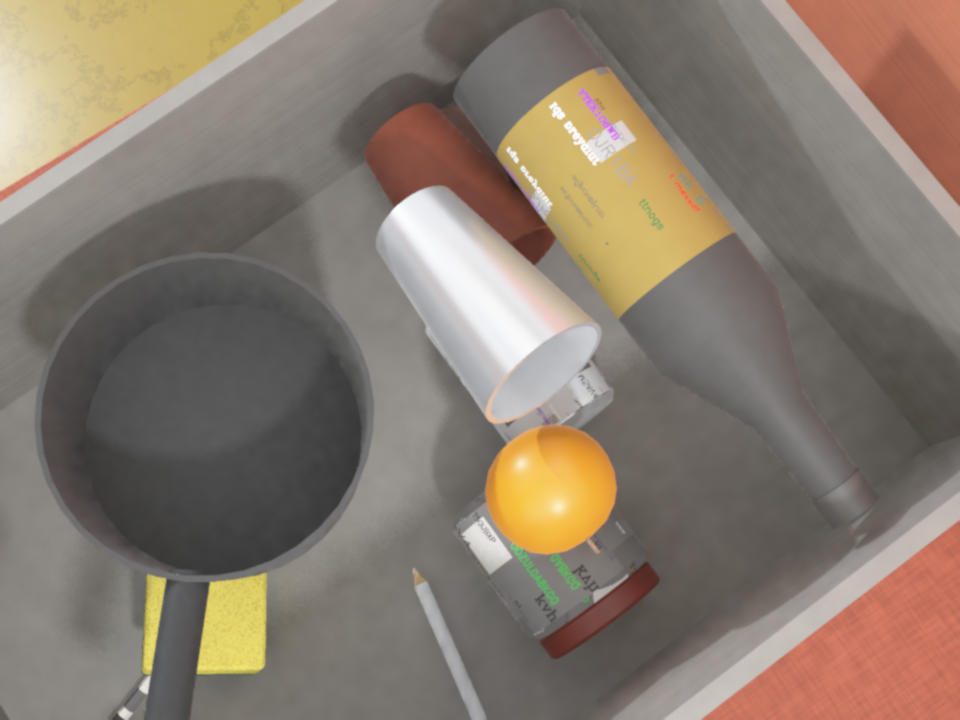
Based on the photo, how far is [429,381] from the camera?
31.44 inches

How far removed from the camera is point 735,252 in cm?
60.3

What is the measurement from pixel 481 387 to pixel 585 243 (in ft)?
0.31

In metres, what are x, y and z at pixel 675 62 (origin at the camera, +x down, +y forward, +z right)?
(-0.187, 0.756, 0.123)

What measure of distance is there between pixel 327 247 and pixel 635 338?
10.81 inches

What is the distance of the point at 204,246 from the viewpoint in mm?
779

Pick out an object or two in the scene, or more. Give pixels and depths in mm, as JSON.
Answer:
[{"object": "pot", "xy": [203, 433], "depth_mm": 699}, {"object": "bottle", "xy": [653, 244], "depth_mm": 597}]

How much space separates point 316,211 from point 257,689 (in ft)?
1.04

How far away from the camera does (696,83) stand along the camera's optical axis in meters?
0.75

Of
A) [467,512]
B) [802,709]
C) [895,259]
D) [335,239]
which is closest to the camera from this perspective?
[895,259]

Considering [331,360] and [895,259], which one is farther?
[331,360]

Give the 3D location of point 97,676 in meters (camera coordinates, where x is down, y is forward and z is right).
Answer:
(0.202, 0.764, -0.244)

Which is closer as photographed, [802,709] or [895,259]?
[895,259]

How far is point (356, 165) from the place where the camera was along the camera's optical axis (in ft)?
2.71

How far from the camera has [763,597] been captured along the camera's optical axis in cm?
67.6

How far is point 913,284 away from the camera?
0.66 meters

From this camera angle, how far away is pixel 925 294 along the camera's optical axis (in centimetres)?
65.8

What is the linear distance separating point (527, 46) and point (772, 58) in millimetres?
136
